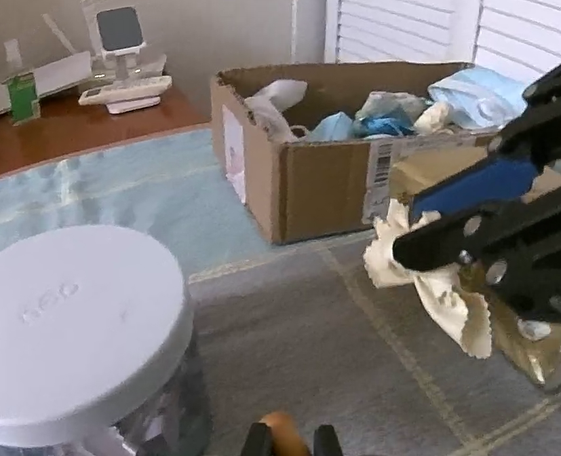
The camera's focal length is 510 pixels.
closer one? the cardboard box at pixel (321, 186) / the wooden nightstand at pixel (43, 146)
cardboard box
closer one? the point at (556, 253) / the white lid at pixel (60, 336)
point at (556, 253)
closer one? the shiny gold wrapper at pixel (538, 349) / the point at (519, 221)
point at (519, 221)
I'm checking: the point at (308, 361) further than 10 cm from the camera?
Yes.
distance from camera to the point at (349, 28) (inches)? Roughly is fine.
36
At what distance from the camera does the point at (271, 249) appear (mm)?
301
